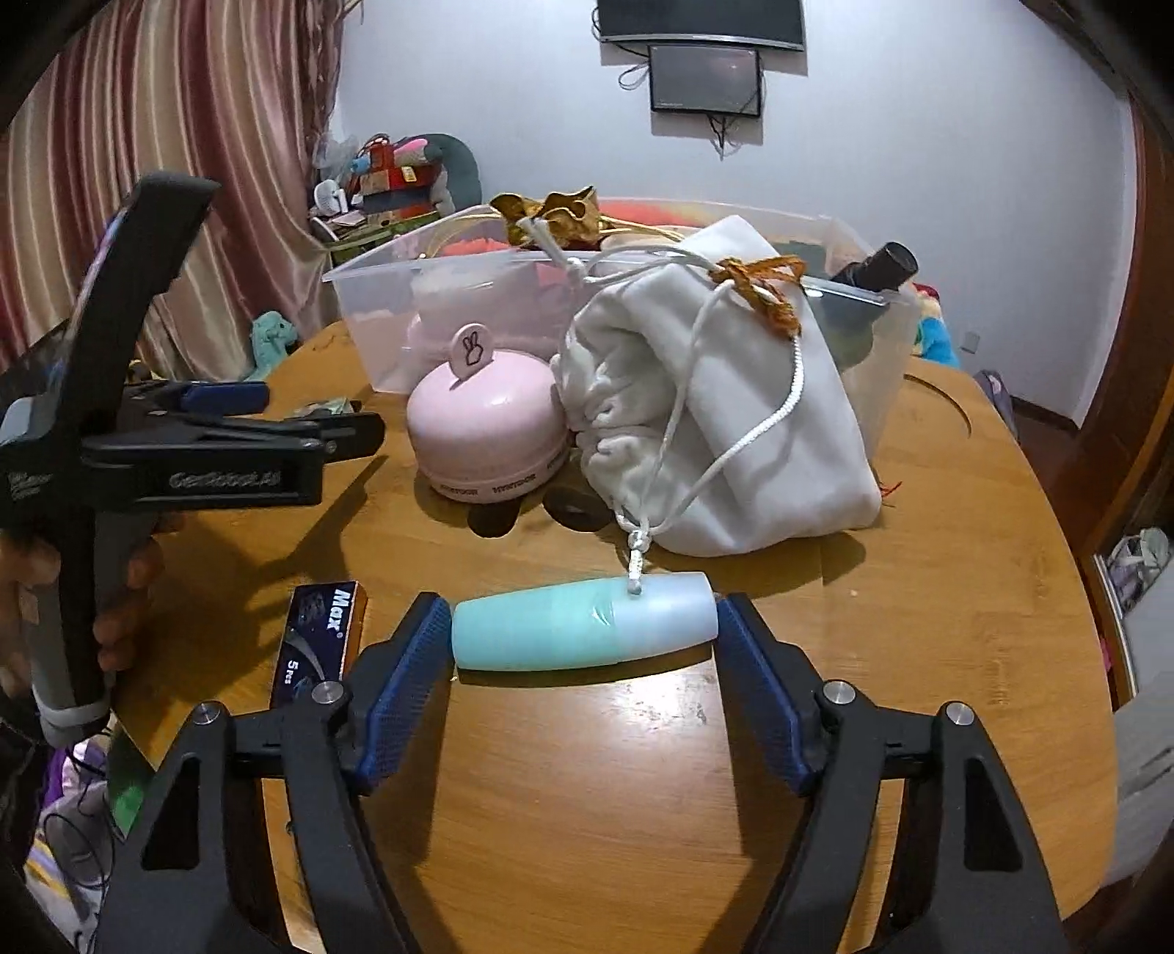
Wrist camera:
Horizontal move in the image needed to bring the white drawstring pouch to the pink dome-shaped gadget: left.
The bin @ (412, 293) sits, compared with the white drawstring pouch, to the left in the photo.
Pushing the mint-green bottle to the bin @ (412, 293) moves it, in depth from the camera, farther
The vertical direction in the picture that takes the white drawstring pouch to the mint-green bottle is down.
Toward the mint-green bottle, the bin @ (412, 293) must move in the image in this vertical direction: down.
